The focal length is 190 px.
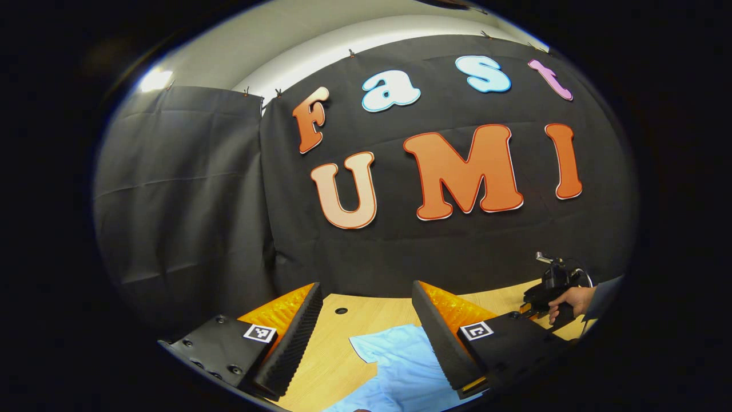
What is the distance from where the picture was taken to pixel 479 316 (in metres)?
0.078

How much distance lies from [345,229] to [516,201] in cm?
65.2

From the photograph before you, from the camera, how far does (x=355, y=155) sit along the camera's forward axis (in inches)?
26.22

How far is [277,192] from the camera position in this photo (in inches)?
36.20

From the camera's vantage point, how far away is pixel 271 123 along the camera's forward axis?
0.949m

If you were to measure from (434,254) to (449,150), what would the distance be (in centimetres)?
40.9

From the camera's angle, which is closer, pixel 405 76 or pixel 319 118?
pixel 405 76

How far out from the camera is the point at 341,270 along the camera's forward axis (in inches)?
31.05

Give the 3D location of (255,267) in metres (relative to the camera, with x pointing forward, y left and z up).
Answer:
(0.846, 0.618, -0.366)

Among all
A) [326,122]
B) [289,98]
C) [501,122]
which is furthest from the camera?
[289,98]

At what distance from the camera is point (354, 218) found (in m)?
0.715

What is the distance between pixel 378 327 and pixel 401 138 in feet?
2.484

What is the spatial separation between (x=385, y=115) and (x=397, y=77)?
0.215 m

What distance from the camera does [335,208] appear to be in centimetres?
75.2

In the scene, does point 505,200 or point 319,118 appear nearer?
point 505,200

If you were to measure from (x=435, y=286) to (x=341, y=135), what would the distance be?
79.6 centimetres

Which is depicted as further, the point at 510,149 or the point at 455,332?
the point at 510,149

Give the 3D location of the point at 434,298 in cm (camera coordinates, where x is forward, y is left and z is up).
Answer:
(11.5, -5.1, -7.5)

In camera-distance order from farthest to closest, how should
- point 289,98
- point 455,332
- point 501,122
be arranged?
point 289,98 → point 501,122 → point 455,332

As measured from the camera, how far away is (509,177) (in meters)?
0.443

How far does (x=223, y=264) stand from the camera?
70.5 centimetres

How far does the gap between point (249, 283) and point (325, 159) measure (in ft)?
2.804

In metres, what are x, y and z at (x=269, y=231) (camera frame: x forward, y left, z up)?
(0.964, 0.567, -0.143)
